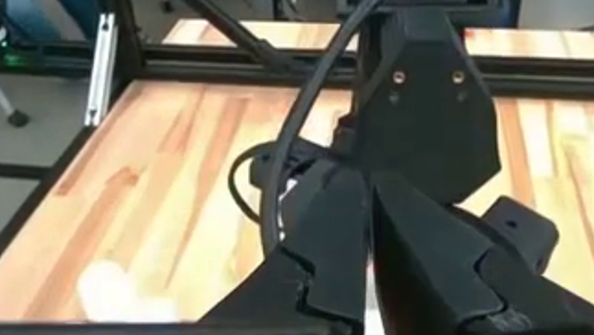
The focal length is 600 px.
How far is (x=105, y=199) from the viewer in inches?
27.14

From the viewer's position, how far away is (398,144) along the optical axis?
0.293m

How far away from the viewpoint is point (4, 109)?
7.266ft

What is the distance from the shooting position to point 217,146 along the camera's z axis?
2.450 ft

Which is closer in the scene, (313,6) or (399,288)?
(399,288)

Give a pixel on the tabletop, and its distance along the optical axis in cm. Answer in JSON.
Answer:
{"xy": [179, 179], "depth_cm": 70.4}

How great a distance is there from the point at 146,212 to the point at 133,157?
10.3 cm

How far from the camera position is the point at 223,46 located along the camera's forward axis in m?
0.886

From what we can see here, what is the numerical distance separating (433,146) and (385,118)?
0.088 ft

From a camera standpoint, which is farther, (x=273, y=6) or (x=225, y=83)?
(x=273, y=6)

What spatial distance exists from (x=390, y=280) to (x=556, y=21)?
286.3cm

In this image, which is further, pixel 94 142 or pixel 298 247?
pixel 94 142

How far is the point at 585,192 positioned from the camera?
2.091ft

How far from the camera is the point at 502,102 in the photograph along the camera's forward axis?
0.768 meters

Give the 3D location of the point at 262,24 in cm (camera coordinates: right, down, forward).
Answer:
(-5.7, -23.5, 96.9)

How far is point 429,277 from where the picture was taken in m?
0.072

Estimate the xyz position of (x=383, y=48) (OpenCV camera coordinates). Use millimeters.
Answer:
(43, -59, 290)

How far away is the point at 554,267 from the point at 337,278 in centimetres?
55.8
